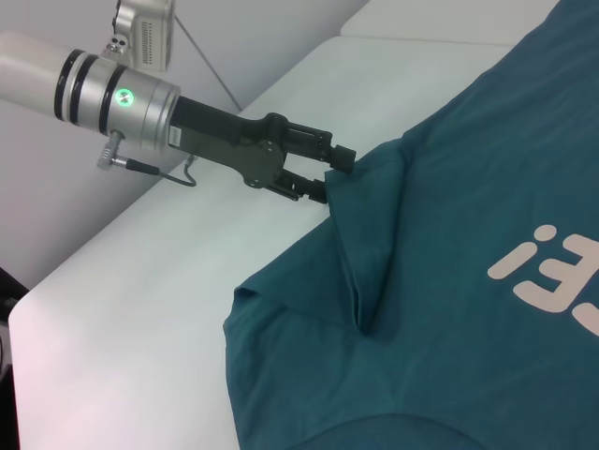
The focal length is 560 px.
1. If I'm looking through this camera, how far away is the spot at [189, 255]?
61 cm.
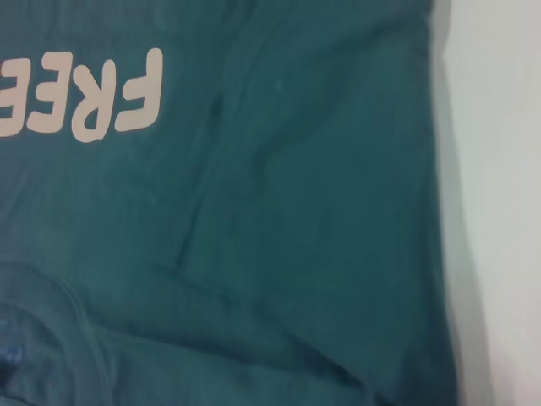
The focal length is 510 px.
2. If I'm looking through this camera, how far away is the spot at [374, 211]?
22 cm.
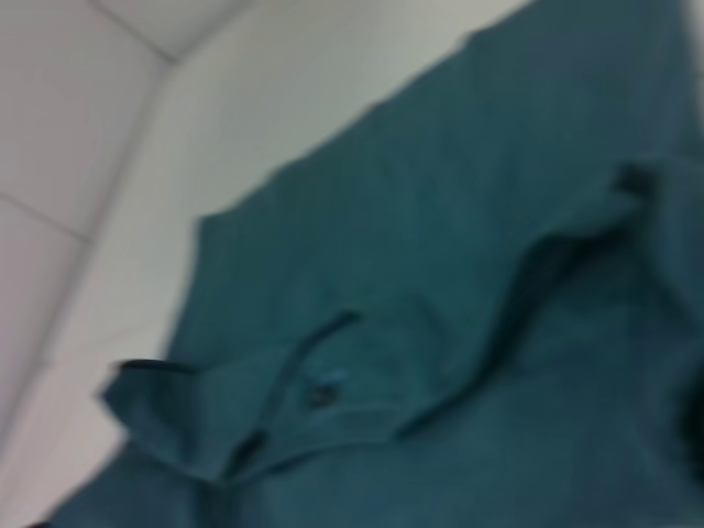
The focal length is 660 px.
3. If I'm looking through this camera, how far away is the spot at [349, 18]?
80 cm.
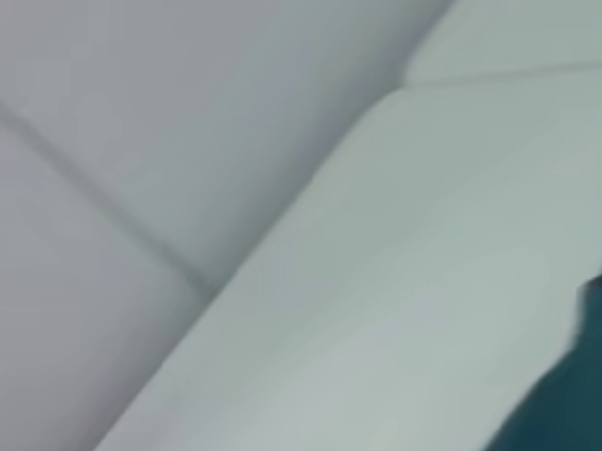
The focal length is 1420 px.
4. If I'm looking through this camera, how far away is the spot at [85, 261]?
89 cm.
